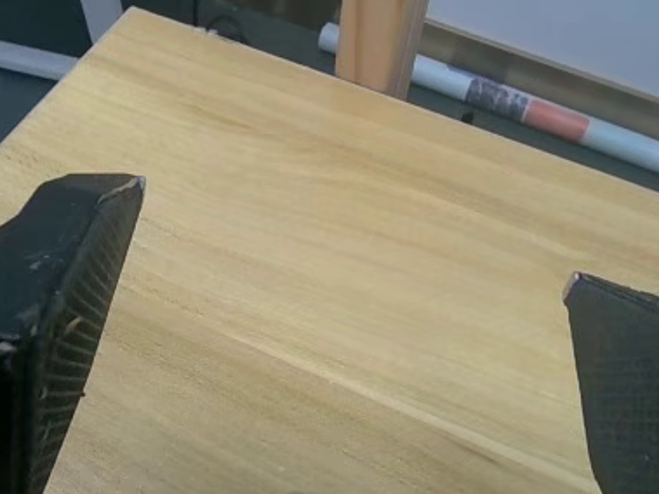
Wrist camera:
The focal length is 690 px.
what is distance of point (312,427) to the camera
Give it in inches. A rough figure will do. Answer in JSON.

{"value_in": 8}

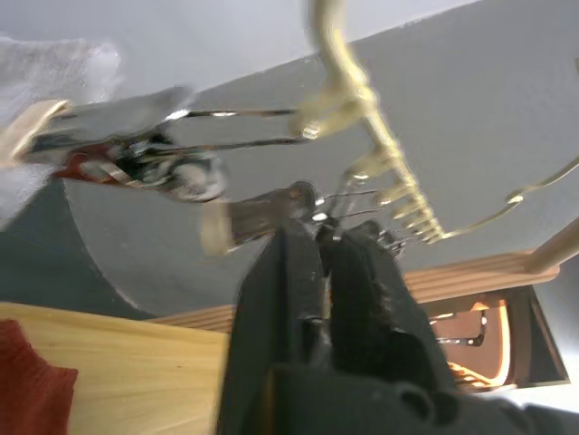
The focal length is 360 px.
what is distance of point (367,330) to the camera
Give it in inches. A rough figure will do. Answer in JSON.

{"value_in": 3}

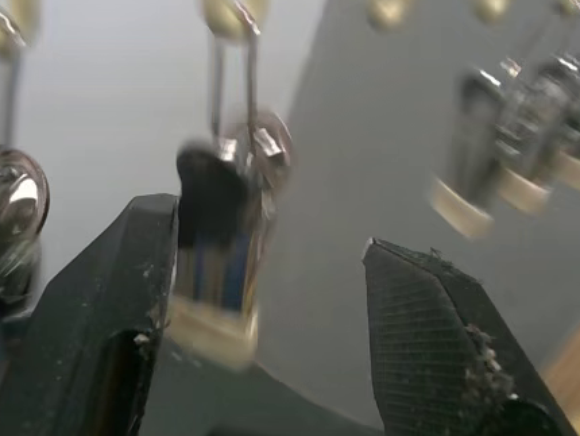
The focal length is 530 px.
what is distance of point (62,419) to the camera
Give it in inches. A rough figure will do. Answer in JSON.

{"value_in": 2}

